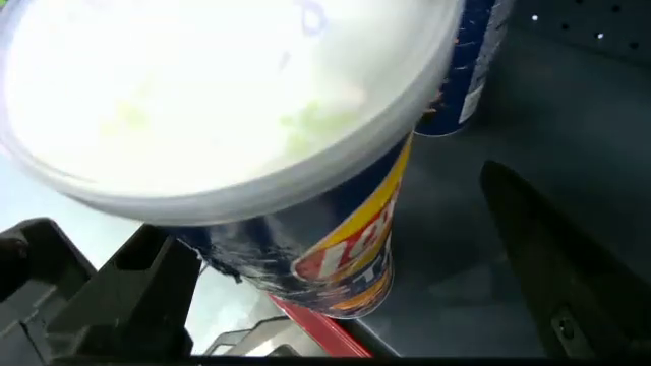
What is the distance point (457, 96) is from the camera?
0.223 metres

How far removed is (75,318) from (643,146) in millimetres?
339

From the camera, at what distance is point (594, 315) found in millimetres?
68

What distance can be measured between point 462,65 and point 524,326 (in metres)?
0.166

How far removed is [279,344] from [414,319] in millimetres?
784

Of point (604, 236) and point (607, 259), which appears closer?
point (607, 259)

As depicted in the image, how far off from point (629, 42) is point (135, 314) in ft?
1.194

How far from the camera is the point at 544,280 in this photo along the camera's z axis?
8.5cm

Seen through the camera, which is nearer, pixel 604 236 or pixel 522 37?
pixel 604 236

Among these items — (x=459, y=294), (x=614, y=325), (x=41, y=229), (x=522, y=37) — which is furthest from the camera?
(x=41, y=229)

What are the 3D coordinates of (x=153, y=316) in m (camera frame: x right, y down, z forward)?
(-0.038, 0.030, 0.074)

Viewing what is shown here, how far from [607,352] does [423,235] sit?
17.2 cm

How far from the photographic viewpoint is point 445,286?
222 mm

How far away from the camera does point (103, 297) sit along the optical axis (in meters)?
0.070

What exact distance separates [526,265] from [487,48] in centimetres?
14.6

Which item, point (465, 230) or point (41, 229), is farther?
point (41, 229)

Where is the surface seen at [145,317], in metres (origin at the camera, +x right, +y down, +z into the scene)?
(-0.039, 0.029, 0.072)

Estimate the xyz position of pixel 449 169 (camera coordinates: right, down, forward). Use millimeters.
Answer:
(96, -10, 254)

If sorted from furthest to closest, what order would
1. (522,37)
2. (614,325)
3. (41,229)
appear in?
(41,229)
(522,37)
(614,325)

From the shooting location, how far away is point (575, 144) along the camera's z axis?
9.81 inches

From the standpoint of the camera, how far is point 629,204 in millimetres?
230

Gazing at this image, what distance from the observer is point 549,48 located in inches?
11.29

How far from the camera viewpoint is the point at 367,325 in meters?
0.220
